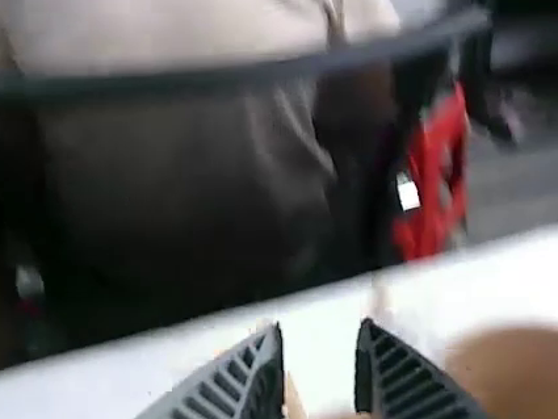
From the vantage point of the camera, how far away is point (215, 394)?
99mm

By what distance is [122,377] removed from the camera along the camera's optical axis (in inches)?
16.85

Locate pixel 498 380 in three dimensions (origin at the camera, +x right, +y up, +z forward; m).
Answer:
(0.081, -0.063, 0.217)

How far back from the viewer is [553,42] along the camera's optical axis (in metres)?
1.891

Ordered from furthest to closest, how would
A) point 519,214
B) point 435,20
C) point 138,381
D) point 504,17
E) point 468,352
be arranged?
1. point 504,17
2. point 519,214
3. point 435,20
4. point 138,381
5. point 468,352

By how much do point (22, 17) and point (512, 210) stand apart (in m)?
1.227

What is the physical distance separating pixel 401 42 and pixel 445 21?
0.055 meters

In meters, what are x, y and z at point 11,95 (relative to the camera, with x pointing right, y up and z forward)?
(-0.206, 0.088, 0.472)

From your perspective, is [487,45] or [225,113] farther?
[487,45]

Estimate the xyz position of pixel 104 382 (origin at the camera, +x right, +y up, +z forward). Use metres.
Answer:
(-0.122, -0.122, 0.426)

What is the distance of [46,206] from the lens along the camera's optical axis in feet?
2.010

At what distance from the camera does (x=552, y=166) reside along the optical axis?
159.9 cm

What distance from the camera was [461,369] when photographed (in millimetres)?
211

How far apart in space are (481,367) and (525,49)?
1906 mm

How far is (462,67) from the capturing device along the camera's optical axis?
5.720 ft

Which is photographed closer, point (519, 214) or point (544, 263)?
point (544, 263)

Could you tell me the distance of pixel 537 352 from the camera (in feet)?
0.682

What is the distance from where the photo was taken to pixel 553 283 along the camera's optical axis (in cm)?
47.0

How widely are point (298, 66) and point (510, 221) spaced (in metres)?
1.097

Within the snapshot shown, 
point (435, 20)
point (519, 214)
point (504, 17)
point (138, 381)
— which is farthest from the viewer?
point (504, 17)

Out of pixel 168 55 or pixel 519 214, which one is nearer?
pixel 168 55

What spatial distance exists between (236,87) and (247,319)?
0.619ft

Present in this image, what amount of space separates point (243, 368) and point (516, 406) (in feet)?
0.511
